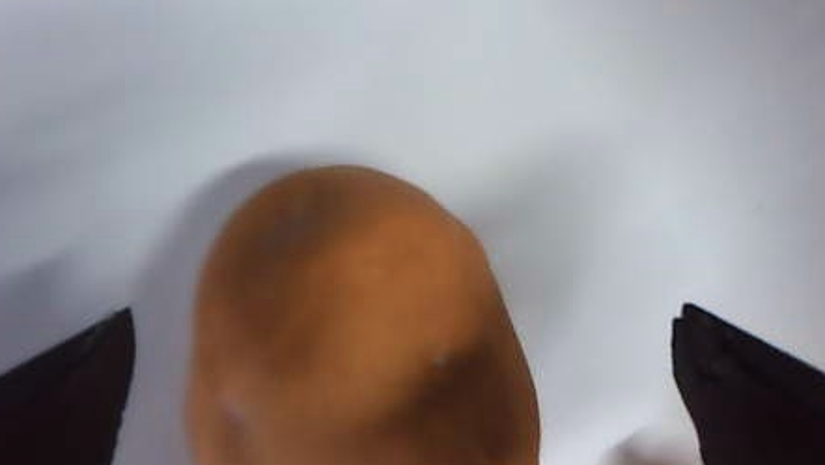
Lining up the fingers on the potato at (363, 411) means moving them 0.3 inches left and 1.0 inches down.
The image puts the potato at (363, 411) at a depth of 6.1 inches.
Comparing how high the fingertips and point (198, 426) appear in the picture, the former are higher.
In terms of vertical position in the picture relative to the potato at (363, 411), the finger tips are further up.
